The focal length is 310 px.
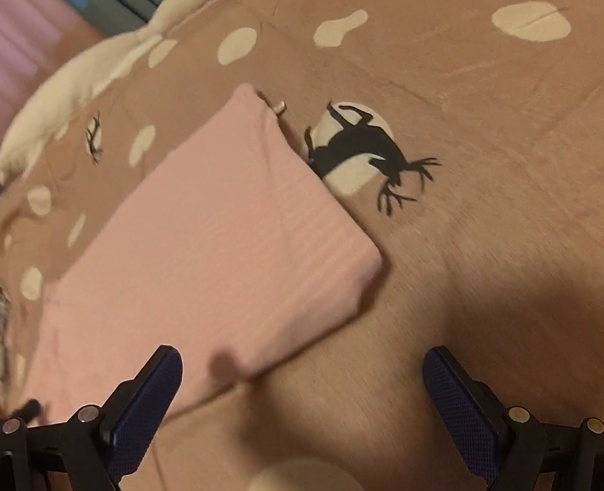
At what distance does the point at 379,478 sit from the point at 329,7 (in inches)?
17.25

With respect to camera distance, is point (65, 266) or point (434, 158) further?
point (65, 266)

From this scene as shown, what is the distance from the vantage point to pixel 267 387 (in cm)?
13.0

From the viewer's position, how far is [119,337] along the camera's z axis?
0.206 meters

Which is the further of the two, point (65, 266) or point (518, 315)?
point (65, 266)

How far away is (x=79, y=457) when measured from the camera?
0.044m

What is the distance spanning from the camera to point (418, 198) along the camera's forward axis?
0.443ft

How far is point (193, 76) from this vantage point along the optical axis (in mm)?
396

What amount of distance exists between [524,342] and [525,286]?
21 millimetres

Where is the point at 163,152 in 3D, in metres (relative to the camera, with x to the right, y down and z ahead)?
(-0.169, -0.115, 0.347)

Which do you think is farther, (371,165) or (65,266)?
(65,266)

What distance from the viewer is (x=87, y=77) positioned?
543mm

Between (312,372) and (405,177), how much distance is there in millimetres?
100

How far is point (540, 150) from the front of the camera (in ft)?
0.364

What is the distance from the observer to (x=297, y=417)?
0.116 m

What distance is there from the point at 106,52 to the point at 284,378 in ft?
2.822

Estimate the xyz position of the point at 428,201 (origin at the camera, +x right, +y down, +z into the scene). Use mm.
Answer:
(57, -20, 131)
